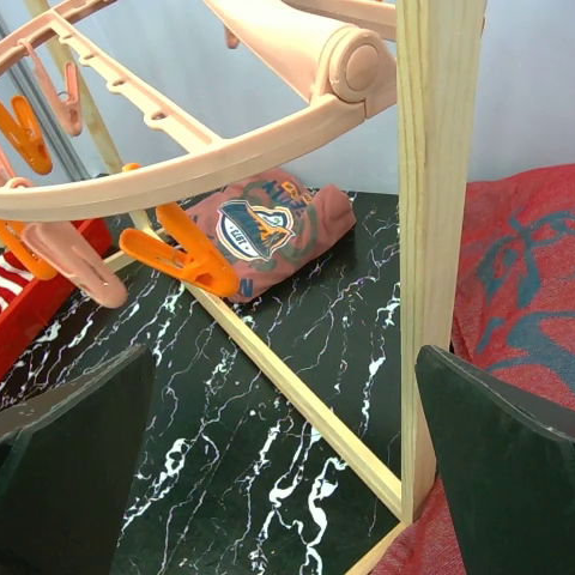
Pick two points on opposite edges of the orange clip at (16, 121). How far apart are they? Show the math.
Real size: about 2.6 cm
Edges: (3, 131), (31, 110)
Apparent size = sqrt((31 - 3)^2 + (131 - 110)^2) = 35 px
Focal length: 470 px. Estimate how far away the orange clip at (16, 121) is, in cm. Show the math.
Distance from the camera = focal length * real size / apparent size = 470 * 2.6 / 35 = 34.9 cm
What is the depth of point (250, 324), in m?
0.64
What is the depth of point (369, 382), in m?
0.55
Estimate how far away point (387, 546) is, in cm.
40.2
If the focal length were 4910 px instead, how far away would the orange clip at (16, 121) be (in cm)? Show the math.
Distance from the camera = focal length * real size / apparent size = 4910 * 2.6 / 35 = 364.7 cm
